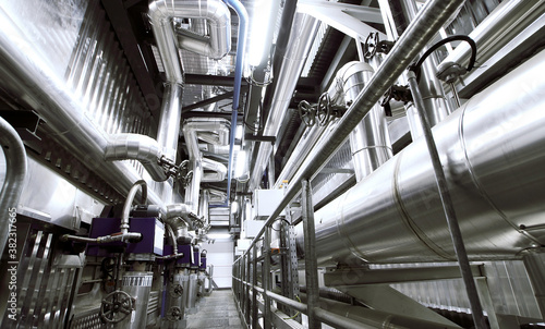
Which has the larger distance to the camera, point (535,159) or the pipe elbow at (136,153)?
Probably the pipe elbow at (136,153).
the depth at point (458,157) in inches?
Roughly 44.6 in.
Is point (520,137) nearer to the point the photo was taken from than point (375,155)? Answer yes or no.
yes
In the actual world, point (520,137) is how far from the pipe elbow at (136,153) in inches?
~116.0 in
